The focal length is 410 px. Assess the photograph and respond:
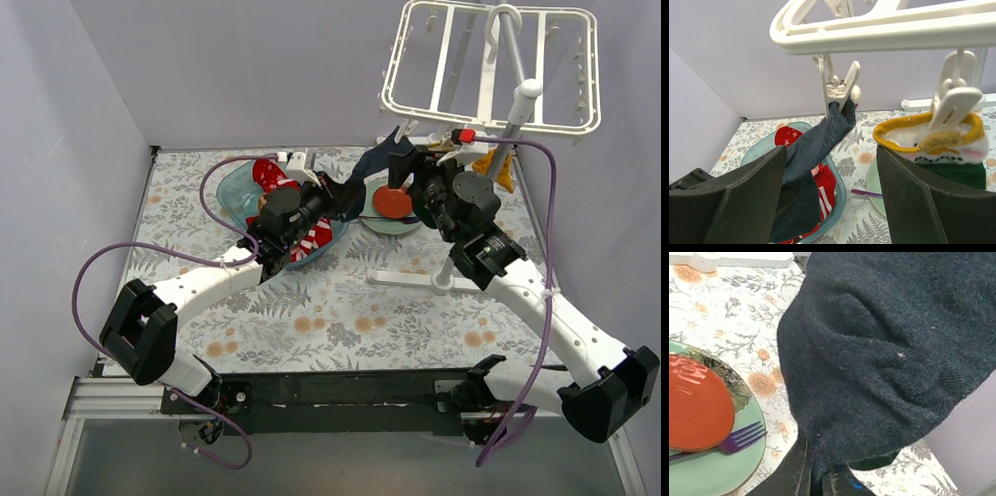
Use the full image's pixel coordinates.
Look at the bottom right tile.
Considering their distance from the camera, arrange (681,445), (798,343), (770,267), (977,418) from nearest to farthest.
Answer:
(798,343), (681,445), (977,418), (770,267)

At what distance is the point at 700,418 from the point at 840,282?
1.110 feet

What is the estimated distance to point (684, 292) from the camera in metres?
0.568

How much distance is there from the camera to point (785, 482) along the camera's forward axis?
0.100 metres

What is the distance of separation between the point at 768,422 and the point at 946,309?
401 millimetres

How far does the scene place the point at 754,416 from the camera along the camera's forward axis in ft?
1.574

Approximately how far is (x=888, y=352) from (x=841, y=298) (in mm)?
24

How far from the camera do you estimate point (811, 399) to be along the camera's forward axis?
131 millimetres

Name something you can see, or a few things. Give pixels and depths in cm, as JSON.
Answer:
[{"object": "navy sock", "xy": [934, 325], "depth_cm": 13.4}]

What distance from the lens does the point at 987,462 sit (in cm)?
66.9

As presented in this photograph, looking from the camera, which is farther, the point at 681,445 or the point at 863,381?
the point at 681,445

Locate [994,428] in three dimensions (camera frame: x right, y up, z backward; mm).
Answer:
(259, -88, -656)

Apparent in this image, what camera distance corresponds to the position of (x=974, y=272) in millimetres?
146

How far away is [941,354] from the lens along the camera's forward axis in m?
0.128

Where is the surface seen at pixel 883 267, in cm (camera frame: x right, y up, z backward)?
(1.8, 3.6, -14.4)

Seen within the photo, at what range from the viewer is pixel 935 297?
142 mm

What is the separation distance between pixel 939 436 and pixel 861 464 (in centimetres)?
62.3

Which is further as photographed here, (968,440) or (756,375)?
(968,440)
